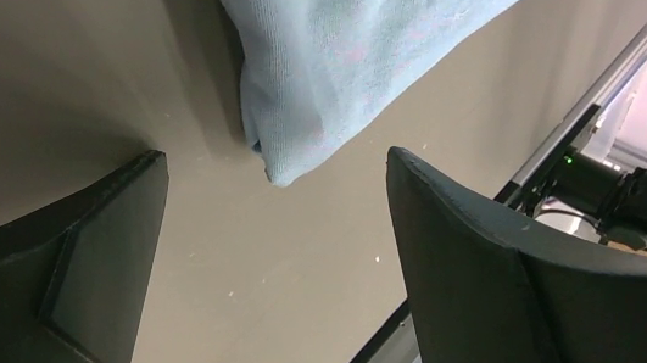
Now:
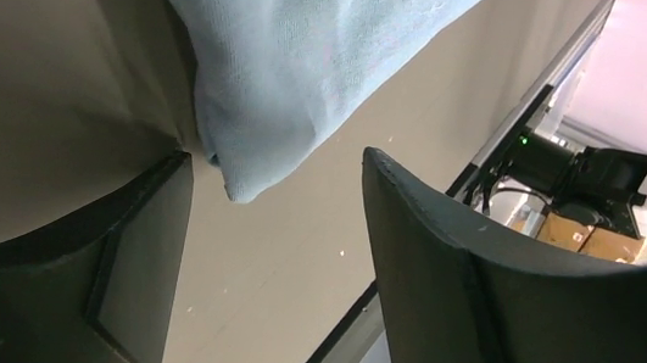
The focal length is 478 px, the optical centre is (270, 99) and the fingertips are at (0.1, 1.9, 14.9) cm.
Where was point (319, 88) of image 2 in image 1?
[350, 84]
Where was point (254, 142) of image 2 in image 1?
[292, 127]
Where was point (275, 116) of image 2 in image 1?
[310, 105]
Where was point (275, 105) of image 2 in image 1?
[311, 95]
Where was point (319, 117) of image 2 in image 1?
[350, 111]
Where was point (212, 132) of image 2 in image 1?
[255, 119]
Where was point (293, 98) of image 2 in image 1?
[326, 90]
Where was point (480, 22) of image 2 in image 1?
[513, 35]
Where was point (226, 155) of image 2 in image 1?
[266, 139]
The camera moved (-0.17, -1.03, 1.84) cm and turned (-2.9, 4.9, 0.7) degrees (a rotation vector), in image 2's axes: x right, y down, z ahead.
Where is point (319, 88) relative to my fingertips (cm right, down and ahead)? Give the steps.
Same point in image 1: (350, 84)
Lens distortion: small
Without the rotation = (350, 84) rotated by (2.9, -4.9, -0.7) degrees = (308, 59)
Shift in y = 59 - 88 = -29 px
Pixels from centre = 59 - 99 = -40 px
Depth = (focal length * move down - pixels from centre * move ahead) / shift = (478 * (-1.03) - (-40) * 1.84) / (-29) = (-492.34 - (-73.6)) / (-29) = -418.74 / (-29) = 14.4 cm
Right of the camera = (x - centre x) * depth / focal length = (319 - 270) * 14.4 / 478 = 1.5 cm
Down from the camera = (y - centre y) * depth / focal length = (88 - 99) * 14.4 / 478 = -0.3 cm
Offset = (right, down, depth) - fingertips = (1.5, -0.3, 14.4) - (0.1, 1.9, 14.9) = (1.4, -2.2, -0.5) cm
If I closed now, would that point be between the fingertips? no
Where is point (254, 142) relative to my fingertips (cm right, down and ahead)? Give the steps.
Same point in image 1: (292, 127)
Lens distortion: small
Without the rotation = (292, 127) rotated by (2.9, -4.9, -0.7) degrees = (251, 103)
Shift in y = 103 - 142 = -39 px
Pixels from centre = 103 - 99 = 4 px
Depth = (focal length * move down - pixels from centre * move ahead) / shift = (478 * (-1.03) - 4 * 1.84) / (-39) = (-492.34 - 7.36) / (-39) = -499.7 / (-39) = 12.8 cm
Right of the camera = (x - centre x) * depth / focal length = (254 - 270) * 12.8 / 478 = -0.4 cm
Down from the camera = (y - centre y) * depth / focal length = (142 - 99) * 12.8 / 478 = 1.2 cm
Offset = (right, down, depth) - fingertips = (-0.4, 1.2, 12.8) - (0.1, 1.9, 14.9) = (-0.5, -0.7, -2.1) cm
If I closed now, would that point be between the fingertips? no
